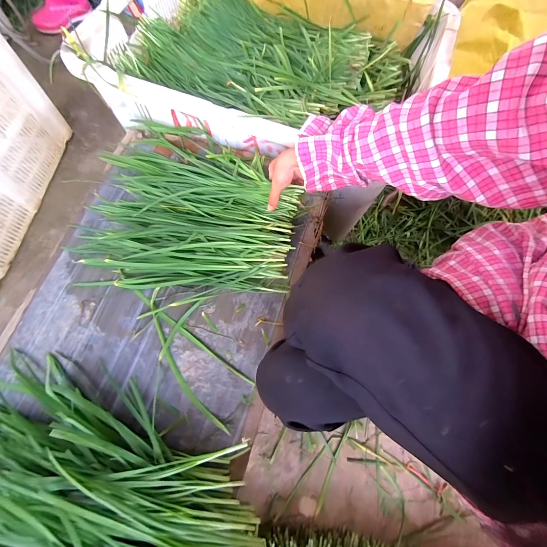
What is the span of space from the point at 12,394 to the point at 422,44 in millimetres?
1019

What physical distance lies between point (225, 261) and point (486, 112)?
0.337 metres

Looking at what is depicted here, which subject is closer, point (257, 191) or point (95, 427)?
point (95, 427)

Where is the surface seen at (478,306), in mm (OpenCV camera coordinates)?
(214, 34, 286)

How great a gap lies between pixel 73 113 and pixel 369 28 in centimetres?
95.7

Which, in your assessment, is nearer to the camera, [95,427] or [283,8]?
[95,427]

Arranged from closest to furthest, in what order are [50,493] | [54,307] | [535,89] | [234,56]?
[535,89]
[50,493]
[54,307]
[234,56]

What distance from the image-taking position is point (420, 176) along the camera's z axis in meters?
0.268

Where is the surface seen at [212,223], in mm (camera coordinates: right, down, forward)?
(-99, -81, 444)

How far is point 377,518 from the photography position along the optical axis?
22.86 inches

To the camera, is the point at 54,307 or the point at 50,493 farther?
the point at 54,307

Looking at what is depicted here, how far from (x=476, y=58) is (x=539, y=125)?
109.0 centimetres

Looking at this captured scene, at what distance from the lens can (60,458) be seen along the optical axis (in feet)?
1.103

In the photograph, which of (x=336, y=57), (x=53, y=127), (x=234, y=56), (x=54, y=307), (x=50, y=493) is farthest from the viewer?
(x=53, y=127)

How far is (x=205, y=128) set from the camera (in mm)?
529

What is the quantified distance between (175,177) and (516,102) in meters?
0.455

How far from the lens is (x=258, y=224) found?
0.431m

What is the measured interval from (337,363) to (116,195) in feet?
1.580

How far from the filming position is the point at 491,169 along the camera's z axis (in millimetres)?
251

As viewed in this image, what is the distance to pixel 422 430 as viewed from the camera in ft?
0.732

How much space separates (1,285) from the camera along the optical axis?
2.427 ft

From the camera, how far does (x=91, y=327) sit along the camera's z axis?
42.4 centimetres

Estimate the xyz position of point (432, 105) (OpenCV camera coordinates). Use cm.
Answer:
(13.5, -14.3, 23.2)
